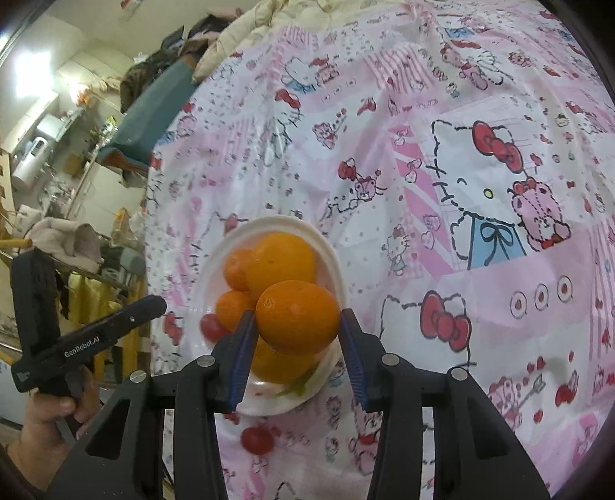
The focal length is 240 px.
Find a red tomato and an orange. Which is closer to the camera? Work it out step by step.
Red tomato: pixel (257, 440), depth ≈ 17.8 cm
Orange: pixel (298, 315), depth ≈ 10.6 cm
Depths: 10.6 < 17.8
Answer: orange
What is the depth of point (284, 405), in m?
0.166
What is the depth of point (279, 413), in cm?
16.3
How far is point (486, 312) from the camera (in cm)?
12.2
